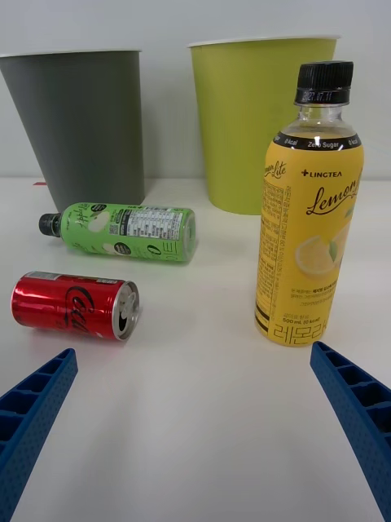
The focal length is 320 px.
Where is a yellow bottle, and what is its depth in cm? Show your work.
Position in the image: (306, 236)
Endpoints: (278, 342), (334, 61)
Apparent size = sqrt((334 - 278)**2 + (342 - 61)**2) = 287 px
True size ~ 20.5 cm
Depth = focal length * true size / apparent size = 320 * 20.5 / 287 = 22.9 cm
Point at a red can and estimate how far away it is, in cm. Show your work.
Position in the image: (75, 305)
Endpoints: (72, 332), (79, 276)
Apparent size = sqrt((79 - 72)**2 + (332 - 276)**2) = 56 px
True size ~ 4.9 cm
Depth = focal length * true size / apparent size = 320 * 4.9 / 56 = 28.0 cm
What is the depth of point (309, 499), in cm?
18.1
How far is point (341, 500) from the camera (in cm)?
18.0
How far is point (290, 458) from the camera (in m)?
0.20
